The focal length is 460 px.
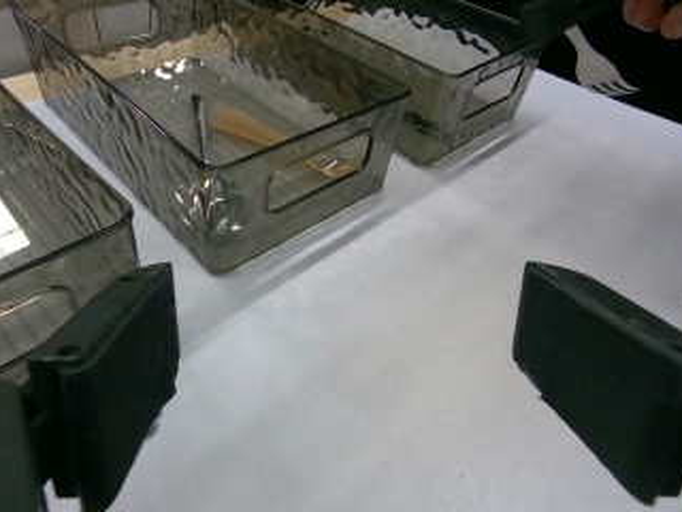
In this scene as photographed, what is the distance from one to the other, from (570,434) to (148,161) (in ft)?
0.85

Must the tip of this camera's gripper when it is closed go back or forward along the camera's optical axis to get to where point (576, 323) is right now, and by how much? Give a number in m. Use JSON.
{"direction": "back", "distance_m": 0.031}

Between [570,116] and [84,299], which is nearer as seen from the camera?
[84,299]

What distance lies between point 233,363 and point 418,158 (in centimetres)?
22.4

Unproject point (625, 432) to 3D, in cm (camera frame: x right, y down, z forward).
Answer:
(4.4, 2.7, 7.5)

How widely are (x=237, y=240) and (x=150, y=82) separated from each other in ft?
0.80

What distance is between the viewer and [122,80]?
0.40 m

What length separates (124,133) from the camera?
0.26 meters

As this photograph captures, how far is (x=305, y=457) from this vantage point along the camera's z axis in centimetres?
20.0

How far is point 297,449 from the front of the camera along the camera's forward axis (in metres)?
0.20

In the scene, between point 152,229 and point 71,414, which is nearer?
point 71,414

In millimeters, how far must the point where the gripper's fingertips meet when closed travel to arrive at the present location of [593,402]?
55

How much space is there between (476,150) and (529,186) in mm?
55

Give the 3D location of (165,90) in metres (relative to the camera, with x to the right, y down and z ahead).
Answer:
(-0.155, -0.146, 0.397)

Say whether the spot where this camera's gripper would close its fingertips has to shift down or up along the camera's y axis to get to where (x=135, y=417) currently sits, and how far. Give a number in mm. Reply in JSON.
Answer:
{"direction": "down", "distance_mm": 19}

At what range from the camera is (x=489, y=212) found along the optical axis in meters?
0.34

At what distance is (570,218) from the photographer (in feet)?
1.15

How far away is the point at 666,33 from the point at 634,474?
271 millimetres

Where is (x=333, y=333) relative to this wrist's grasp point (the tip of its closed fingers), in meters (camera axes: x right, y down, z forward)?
(-0.006, 0.034, 0.134)

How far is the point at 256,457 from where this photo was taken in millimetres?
196

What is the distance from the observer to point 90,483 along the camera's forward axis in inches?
2.51

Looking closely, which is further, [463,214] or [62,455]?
[463,214]

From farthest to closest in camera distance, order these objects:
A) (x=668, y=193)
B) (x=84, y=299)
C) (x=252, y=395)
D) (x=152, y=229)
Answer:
(x=668, y=193) → (x=152, y=229) → (x=252, y=395) → (x=84, y=299)

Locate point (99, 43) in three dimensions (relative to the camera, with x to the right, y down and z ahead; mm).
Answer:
(-206, -181, 379)

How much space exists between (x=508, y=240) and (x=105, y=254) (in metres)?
0.25

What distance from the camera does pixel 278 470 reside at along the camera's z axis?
0.19 metres

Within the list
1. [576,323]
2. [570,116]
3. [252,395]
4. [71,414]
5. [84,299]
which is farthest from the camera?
[570,116]
